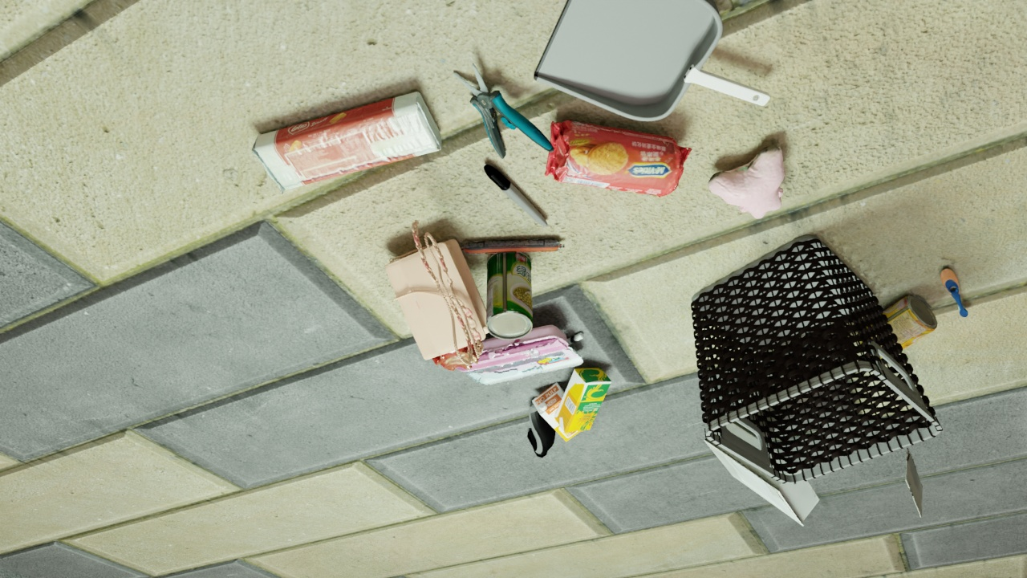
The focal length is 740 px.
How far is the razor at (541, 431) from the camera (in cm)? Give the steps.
Opposite edges: (530, 413), (548, 451)
Actual span across the line of sight ≈ 8.2 cm
Apparent span = √((548 - 530)² + (451 - 413)²) = 42 px
Depth = focal length · actual span / apparent span = 740 · 8.2 / 42 = 144.5 cm
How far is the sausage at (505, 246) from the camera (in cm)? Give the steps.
Opposite edges: (460, 247), (561, 243)
Actual span across the line of sight ≈ 14.8 cm
Apparent span = √((561 - 460)² + (247 - 243)²) = 101 px
Depth = focal length · actual span / apparent span = 740 · 14.8 / 101 = 108.4 cm
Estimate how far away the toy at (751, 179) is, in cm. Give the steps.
Opposite edges: (708, 182), (782, 182)
Actual span across the line of sight ≈ 9.7 cm
Apparent span = 782 - 708 = 74 px
Depth = focal length · actual span / apparent span = 740 · 9.7 / 74 = 97.0 cm
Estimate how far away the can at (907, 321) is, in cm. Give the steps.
Opposite edges: (892, 330), (930, 306)
Actual span across the line of sight ≈ 7.2 cm
Apparent span = √((930 - 892)² + (330 - 306)²) = 45 px
Depth = focal length · actual span / apparent span = 740 · 7.2 / 45 = 118.4 cm
